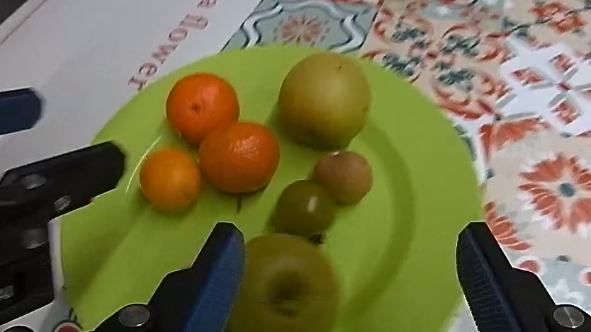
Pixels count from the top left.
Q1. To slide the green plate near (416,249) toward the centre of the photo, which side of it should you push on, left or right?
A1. right

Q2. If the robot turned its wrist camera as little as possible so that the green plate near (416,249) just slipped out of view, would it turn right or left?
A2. left

